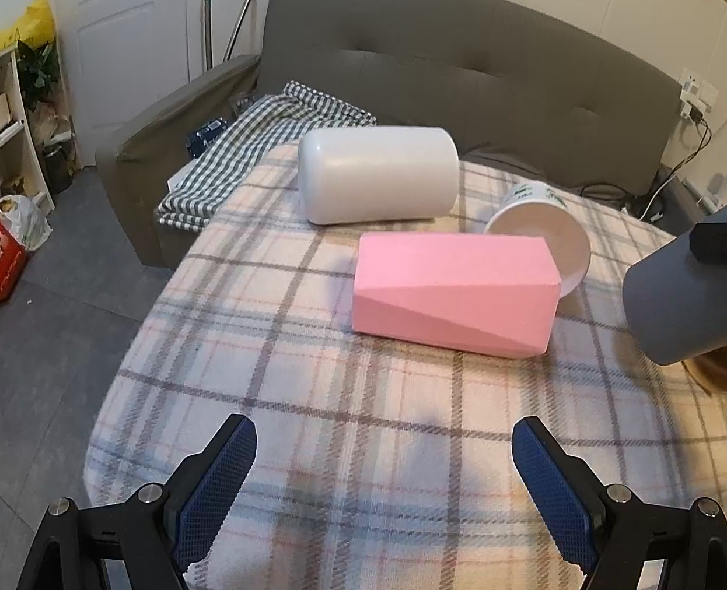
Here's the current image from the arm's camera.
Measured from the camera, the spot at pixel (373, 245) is 16.6 centimetres away.
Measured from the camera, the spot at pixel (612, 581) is 3.6 centimetres away.
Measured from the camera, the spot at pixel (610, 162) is 76.0 centimetres away.
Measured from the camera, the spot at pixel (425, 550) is 11.8 centimetres away.
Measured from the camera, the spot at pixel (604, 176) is 78.7 centimetres away.
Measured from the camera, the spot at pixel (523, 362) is 19.0 centimetres away.
